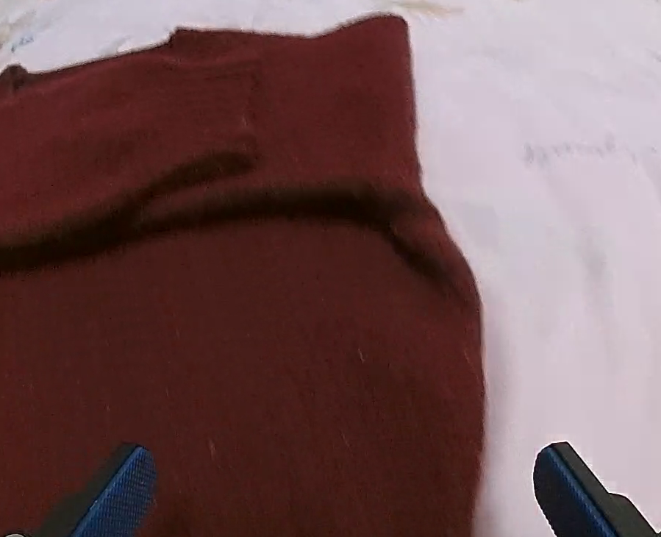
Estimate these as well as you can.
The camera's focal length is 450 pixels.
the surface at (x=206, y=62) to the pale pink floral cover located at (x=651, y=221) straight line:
30 cm
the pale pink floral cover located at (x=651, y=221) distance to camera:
22 cm
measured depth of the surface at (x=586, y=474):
8 cm
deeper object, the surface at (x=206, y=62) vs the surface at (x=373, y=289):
the surface at (x=206, y=62)
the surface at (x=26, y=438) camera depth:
15 cm
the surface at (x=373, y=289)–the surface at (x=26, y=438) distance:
16 cm
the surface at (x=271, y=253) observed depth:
20 cm
